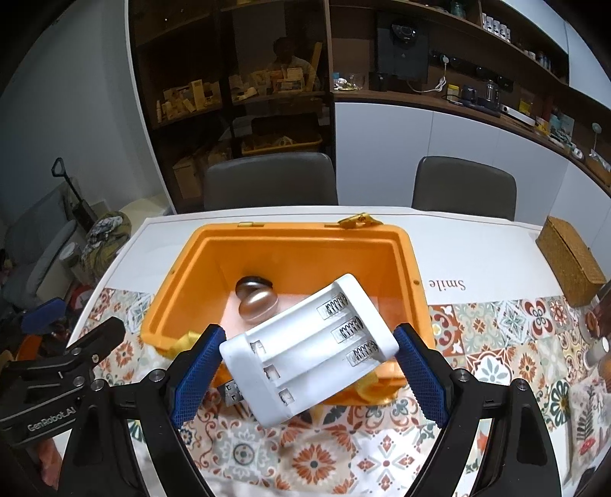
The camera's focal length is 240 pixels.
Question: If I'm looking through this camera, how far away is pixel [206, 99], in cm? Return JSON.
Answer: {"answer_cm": 79.7}

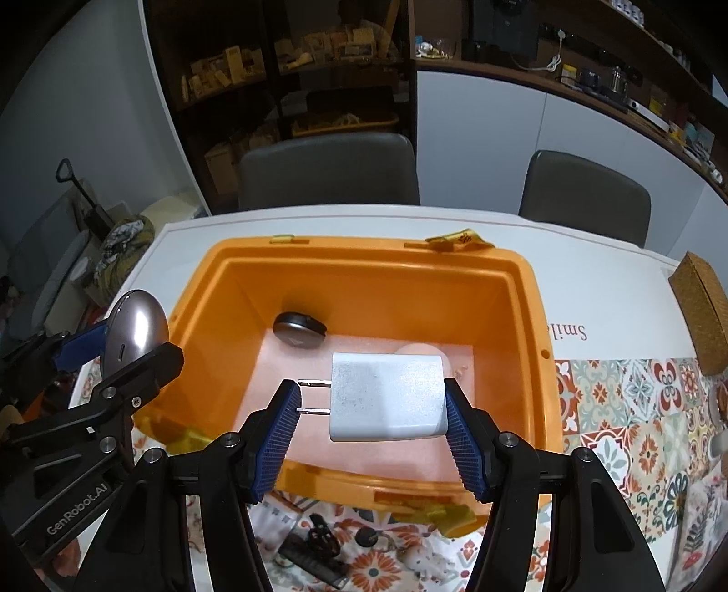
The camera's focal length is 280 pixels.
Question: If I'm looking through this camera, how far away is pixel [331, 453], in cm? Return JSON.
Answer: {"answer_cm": 26.0}

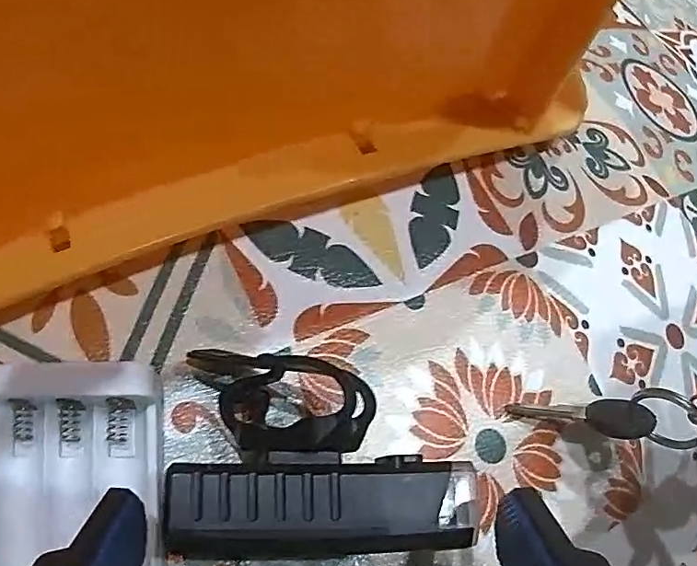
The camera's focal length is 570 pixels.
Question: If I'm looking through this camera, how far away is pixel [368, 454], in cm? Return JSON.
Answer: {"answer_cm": 15.0}

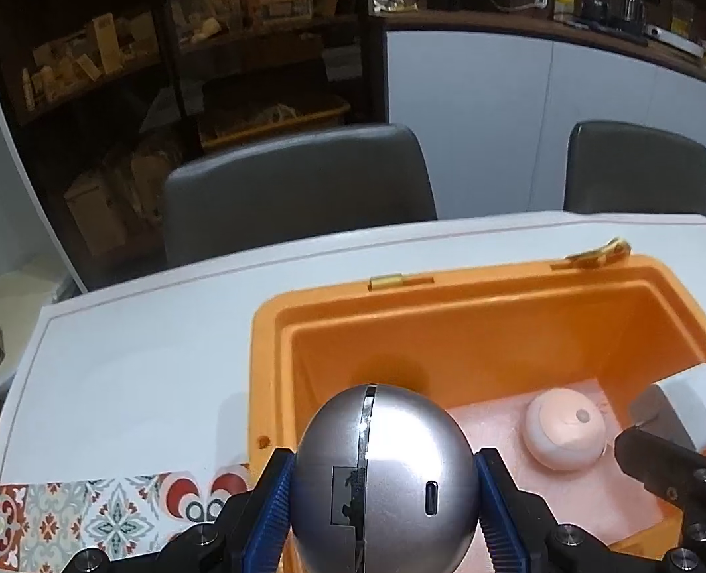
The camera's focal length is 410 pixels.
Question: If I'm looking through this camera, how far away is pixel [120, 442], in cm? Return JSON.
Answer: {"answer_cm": 33.6}

